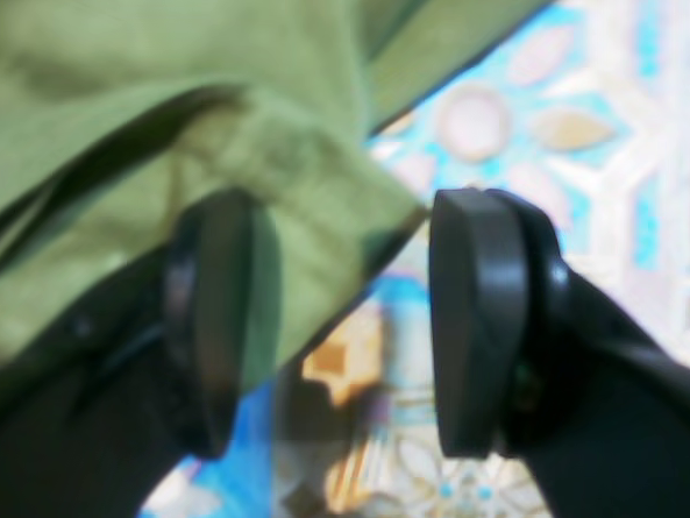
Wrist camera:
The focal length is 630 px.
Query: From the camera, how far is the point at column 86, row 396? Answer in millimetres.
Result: 79 millimetres
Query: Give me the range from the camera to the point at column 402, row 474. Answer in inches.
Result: 5.7 inches
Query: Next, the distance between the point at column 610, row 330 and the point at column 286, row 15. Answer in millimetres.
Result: 99 millimetres
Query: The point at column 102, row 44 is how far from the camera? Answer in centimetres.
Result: 13.4 centimetres
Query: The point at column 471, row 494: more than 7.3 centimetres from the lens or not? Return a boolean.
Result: True
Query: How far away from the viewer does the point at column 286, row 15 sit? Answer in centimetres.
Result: 14.2 centimetres
